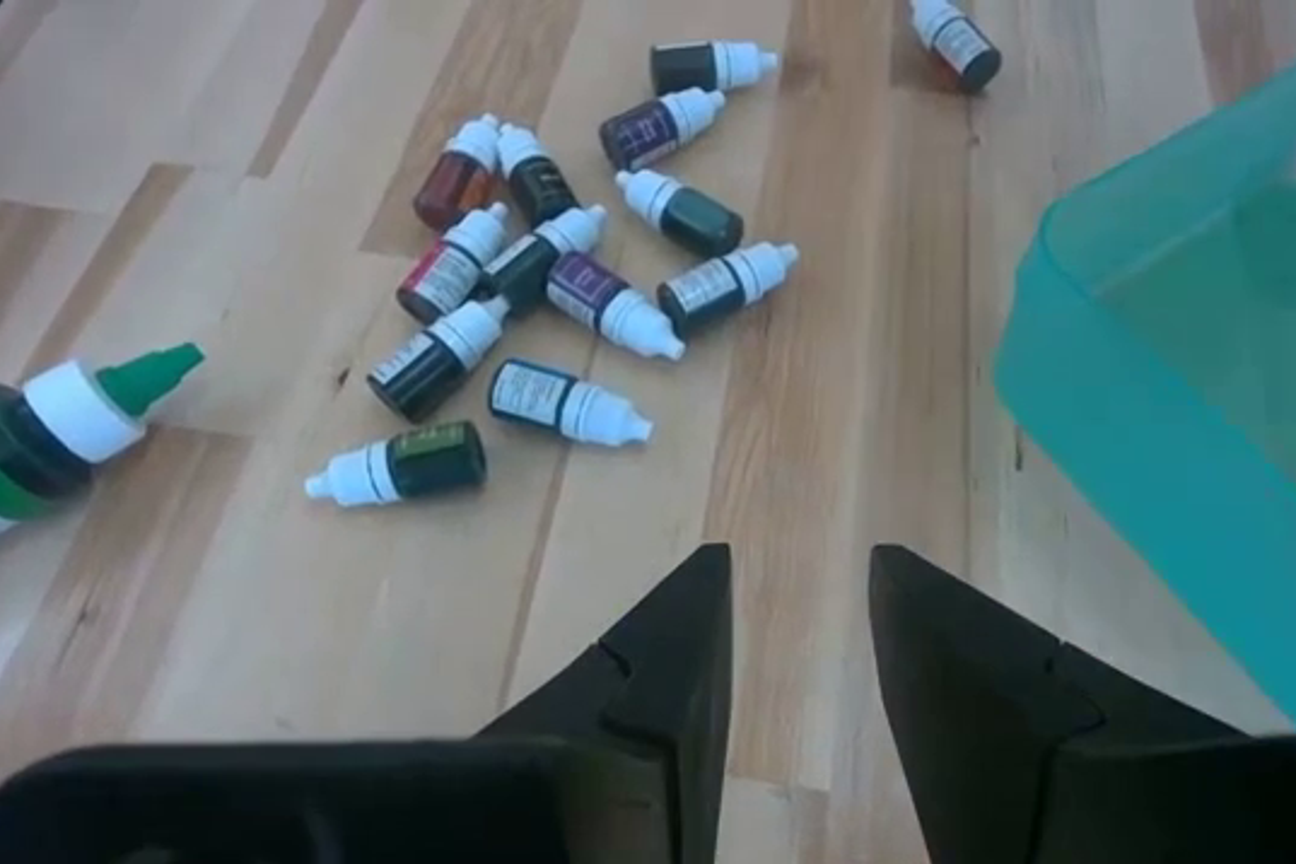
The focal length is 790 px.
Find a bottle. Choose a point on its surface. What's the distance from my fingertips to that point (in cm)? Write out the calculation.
Where the fingertips would meet: pixel (802, 572), depth ≈ 10.9 cm
Bottle: pixel (34, 433), depth ≈ 20.6 cm
Ahead = object depth − fingertip depth = 20.6 − 10.9 = 9.7 cm
Right of the fingertips ≈ -19.3 cm
Down from the fingertips ≈ -2.0 cm
Distance = √(ahead² + right² + down²) = √(9.7² + (-19.3)² + (-2.0)²) = 21.7 cm
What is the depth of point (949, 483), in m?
0.24
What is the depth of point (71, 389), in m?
0.21
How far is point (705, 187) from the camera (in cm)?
28.8
